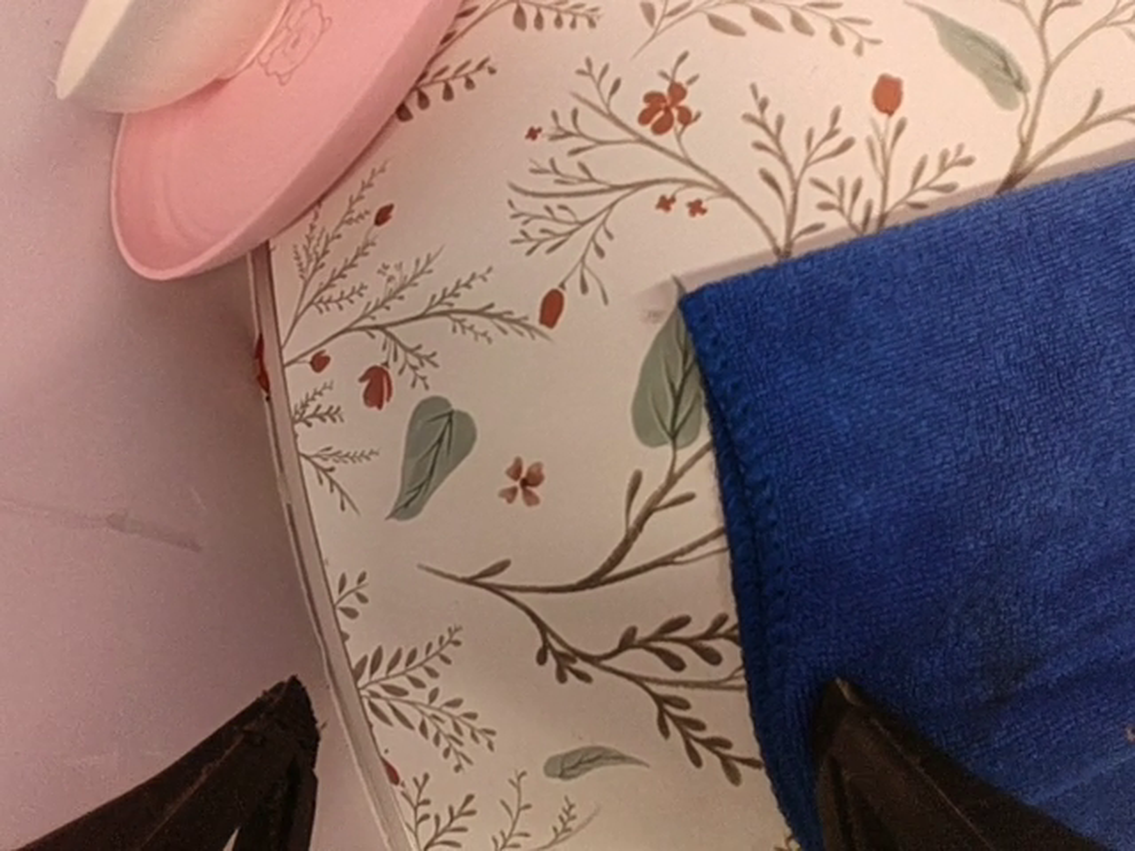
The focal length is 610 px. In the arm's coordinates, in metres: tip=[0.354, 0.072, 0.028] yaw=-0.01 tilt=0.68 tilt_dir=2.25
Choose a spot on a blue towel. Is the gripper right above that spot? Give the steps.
Blue towel: at (919, 385)
Going straight down, the gripper lands at: (621, 677)
Gap right in the image ≈ 0.056 m
Gap up in the image ≈ 0.058 m
Image right, in the arm's axes = (cos(yaw), sin(yaw)) = (cos(-0.01), sin(-0.01)) = (1.000, -0.010)
Image up, in the arm's axes = (-sin(yaw), cos(yaw)) = (0.010, 1.000)
Move = gap right · image right + gap up · image up = 0.056 · (1.000, -0.010) + 0.058 · (0.010, 1.000) = (0.057, 0.057) m
Goal = tip + move = (0.354, 0.072) + (0.057, 0.057) = (0.411, 0.129) m
Length of the move = √(0.057² + 0.057²) = 0.081 m
Lined up (within 0.02 m)? 0.081 ≥ 0.02, so no
